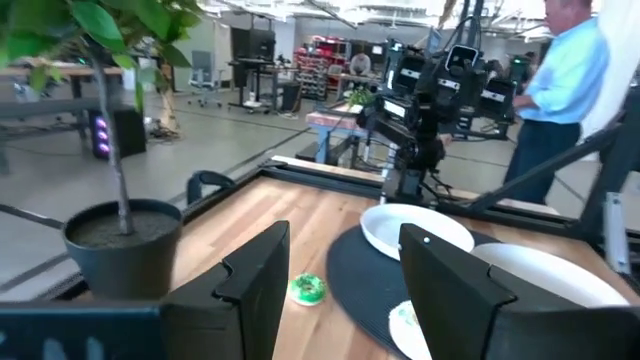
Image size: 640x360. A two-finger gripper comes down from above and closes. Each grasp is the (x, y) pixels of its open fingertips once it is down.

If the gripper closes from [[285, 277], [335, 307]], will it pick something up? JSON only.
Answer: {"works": true}

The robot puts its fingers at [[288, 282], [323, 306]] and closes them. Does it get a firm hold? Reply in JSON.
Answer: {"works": true}

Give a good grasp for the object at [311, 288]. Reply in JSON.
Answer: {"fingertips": [[283, 290], [332, 295]]}

